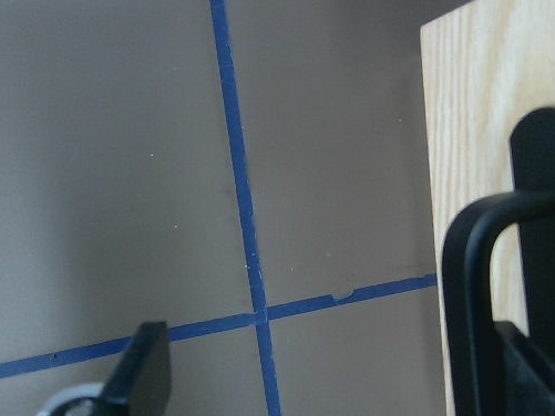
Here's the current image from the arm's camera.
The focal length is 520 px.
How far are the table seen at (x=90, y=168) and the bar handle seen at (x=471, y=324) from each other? 0.263 metres
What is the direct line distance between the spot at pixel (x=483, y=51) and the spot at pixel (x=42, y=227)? 0.271 metres
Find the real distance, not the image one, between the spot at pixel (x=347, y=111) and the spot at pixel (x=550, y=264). 0.208 metres
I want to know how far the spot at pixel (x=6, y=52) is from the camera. 0.313 metres
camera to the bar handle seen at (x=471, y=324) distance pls 0.138 metres
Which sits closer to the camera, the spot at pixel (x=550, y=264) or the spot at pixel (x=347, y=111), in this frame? the spot at pixel (x=550, y=264)
